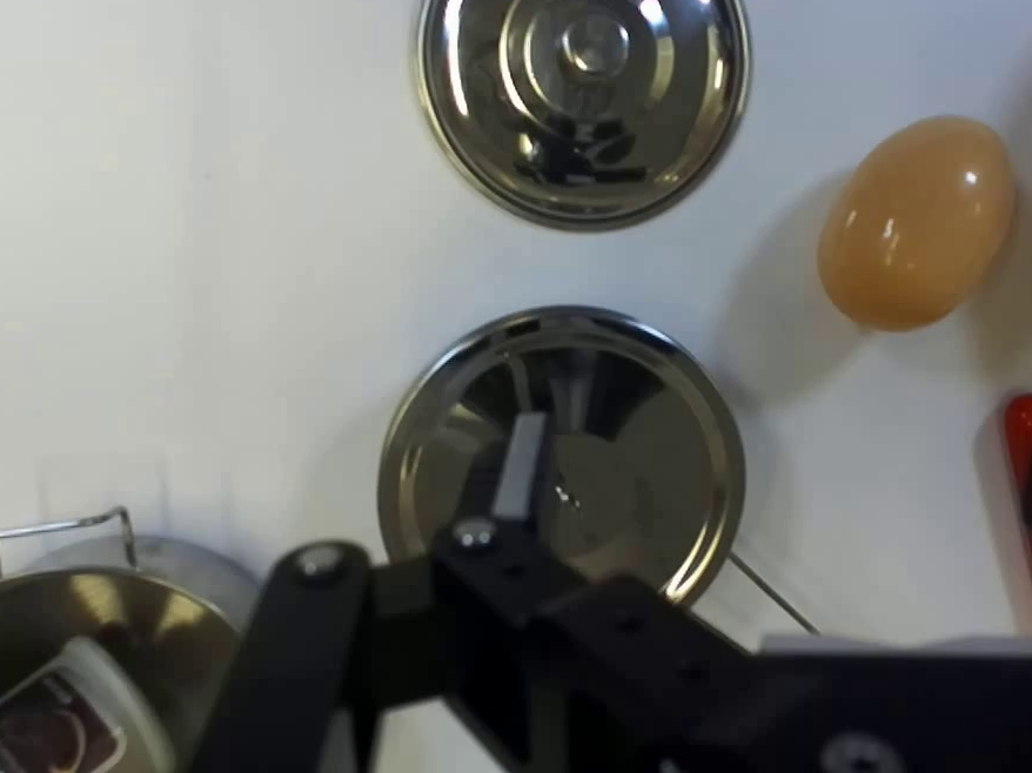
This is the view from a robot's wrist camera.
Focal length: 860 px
In a coordinate system for this image where y increases upward, would the brown egg at [917, 223] get a lower y value than the lid at [636, 431]? -> no
Suppose someone at the camera is told the lid at [636, 431] is rightward of the brown egg at [917, 223]. Were they told the truth? -> no
Cutting a strip off one side of this photo to lose the brown egg at [917, 223] but keep the lid at [636, 431], which side should I cut, right or left? -> right
